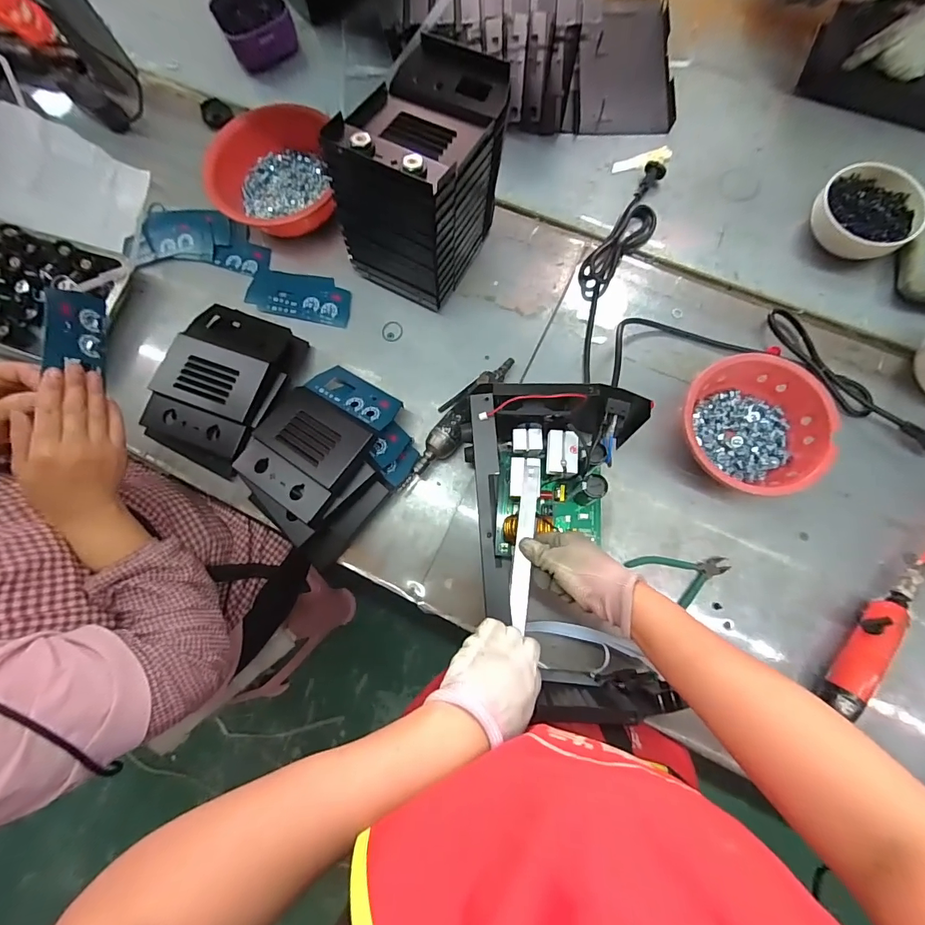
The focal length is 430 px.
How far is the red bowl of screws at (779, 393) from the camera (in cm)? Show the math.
Edge pixels: (682, 424), (839, 424)
Physical span ≈ 20.5 cm
Span in pixels = 839 − 682 = 157 px
Distance = focal length × physical span ÷ span in pixels = 430 × 20.5 ÷ 157 = 56.1 cm
